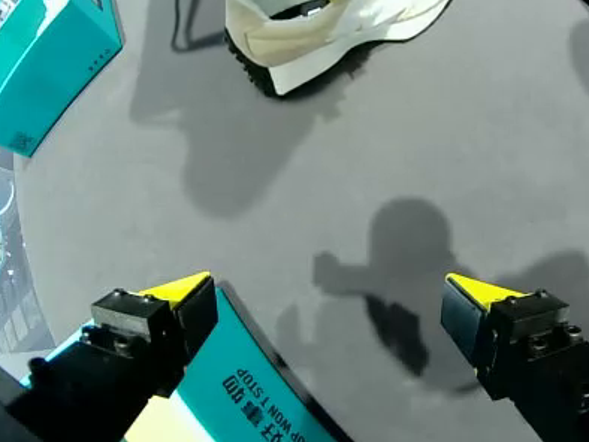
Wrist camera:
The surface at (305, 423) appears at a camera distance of 253 mm.
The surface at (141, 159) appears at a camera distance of 363 mm.
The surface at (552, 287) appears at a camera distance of 228 mm.
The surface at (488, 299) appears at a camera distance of 80 mm.
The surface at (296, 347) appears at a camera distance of 290 mm.
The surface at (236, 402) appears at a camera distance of 205 mm.
